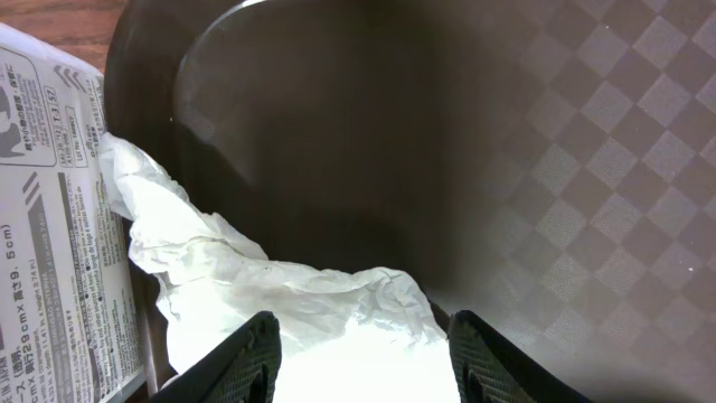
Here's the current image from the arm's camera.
3D dist the crumpled white tissue at (280, 292) to the spot at (223, 364) ... 0.04 metres
dist the spot at (493, 172) to the spot at (693, 33) ... 0.07 metres
the spot at (209, 95) to the spot at (81, 143) straight line ... 0.04 metres
dist the spot at (12, 224) to the spot at (587, 187) ... 0.15 metres
